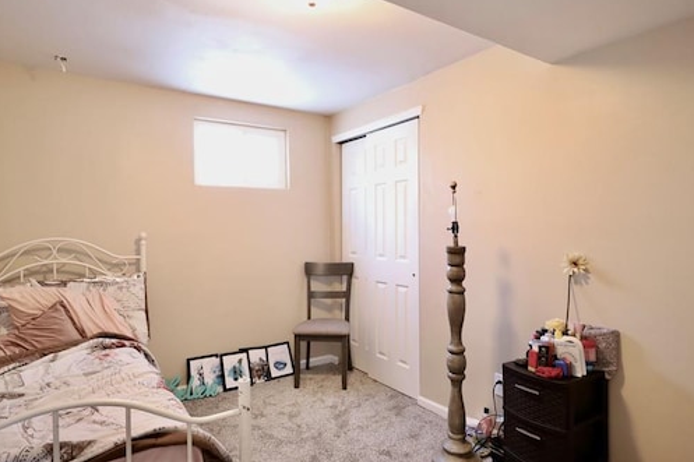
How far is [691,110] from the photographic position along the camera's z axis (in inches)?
68.4

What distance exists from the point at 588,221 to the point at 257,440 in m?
2.26

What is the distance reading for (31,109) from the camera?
285 centimetres

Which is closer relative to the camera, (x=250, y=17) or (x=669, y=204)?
(x=669, y=204)

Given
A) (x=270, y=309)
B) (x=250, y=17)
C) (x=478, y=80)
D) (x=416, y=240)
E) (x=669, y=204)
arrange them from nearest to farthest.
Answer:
(x=669, y=204)
(x=250, y=17)
(x=478, y=80)
(x=416, y=240)
(x=270, y=309)

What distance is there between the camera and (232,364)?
137 inches

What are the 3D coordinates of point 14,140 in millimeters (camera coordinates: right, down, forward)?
(-2224, -606, 2800)

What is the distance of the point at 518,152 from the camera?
7.86ft

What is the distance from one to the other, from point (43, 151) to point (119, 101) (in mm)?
619

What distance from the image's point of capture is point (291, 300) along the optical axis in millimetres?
3890

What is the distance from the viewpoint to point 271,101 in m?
3.58

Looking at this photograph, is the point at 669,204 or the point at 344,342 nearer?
the point at 669,204

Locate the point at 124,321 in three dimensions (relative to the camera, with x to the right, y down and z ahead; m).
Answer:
(-1.42, 0.58, 2.67)

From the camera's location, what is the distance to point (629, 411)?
193 centimetres

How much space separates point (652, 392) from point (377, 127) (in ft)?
8.29

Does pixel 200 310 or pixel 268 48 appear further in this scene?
pixel 200 310

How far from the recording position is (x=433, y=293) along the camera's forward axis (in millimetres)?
2958

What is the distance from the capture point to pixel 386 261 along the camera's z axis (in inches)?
136

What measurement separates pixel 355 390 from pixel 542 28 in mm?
2762

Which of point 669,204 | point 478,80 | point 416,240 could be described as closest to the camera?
point 669,204

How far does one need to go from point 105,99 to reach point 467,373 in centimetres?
320

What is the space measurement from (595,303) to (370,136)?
220 cm

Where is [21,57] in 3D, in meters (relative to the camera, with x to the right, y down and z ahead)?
(-2.07, -1.10, 2.67)
